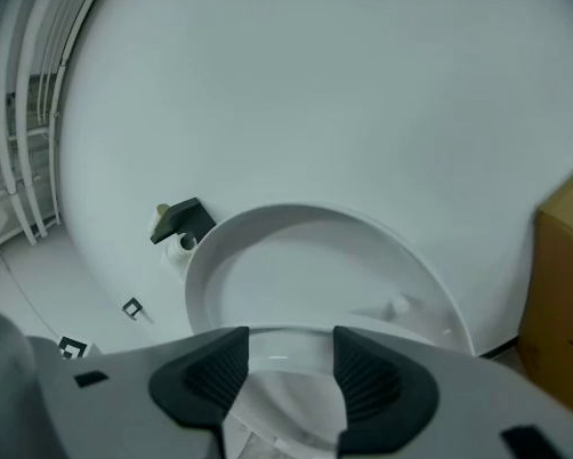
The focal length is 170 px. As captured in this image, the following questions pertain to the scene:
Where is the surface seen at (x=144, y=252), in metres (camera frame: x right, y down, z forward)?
(-0.649, 0.097, 0.652)

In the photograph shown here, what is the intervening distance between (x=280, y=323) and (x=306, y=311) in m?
0.047

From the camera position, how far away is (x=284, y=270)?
0.195m

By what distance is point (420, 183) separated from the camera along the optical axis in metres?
0.275

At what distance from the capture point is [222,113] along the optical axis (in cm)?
33.7

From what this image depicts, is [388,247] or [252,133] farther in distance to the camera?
[252,133]

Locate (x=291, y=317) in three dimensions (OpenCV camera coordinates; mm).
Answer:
(7, 114, 206)

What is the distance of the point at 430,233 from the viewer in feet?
0.975

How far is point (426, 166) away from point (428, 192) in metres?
0.050

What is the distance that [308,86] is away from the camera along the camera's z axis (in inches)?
10.73

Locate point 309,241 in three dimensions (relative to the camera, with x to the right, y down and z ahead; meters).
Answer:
(0.024, 0.012, 0.178)

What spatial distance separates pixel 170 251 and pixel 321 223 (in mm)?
402

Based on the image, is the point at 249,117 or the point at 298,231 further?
the point at 249,117

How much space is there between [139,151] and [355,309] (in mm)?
721

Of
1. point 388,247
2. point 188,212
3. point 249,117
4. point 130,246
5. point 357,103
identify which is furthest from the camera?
point 130,246

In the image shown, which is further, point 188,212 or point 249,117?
point 188,212

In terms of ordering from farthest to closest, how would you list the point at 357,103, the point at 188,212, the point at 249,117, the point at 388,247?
the point at 188,212 → the point at 249,117 → the point at 357,103 → the point at 388,247

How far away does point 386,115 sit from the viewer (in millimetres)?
254

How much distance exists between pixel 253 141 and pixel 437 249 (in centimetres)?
45.7

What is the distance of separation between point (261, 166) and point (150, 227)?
1.154 ft

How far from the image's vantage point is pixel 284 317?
0.688 feet

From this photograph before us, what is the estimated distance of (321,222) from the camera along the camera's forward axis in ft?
0.553

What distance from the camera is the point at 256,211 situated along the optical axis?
16.3 cm
